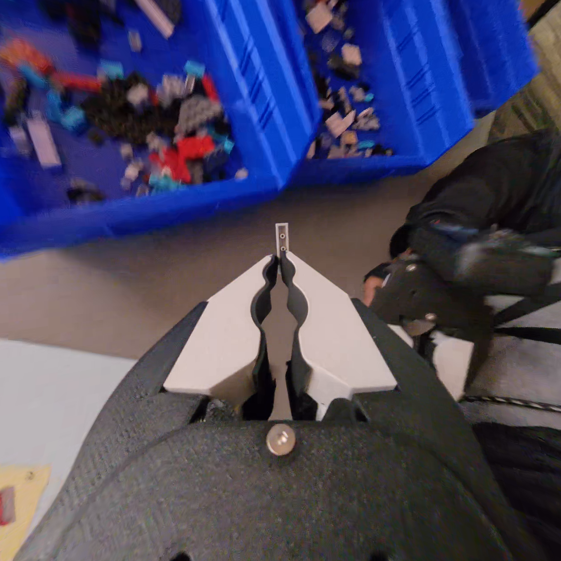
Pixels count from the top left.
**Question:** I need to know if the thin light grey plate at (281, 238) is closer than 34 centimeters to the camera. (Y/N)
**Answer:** Y.

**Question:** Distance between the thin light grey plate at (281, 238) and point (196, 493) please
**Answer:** Looks like 12.5 centimeters.

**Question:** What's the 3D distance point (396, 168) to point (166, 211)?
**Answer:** I get 25.6 centimeters.

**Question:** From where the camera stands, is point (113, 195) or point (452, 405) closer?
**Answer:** That's point (452, 405).

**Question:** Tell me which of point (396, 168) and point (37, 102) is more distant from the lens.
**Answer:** Point (396, 168), by depth.

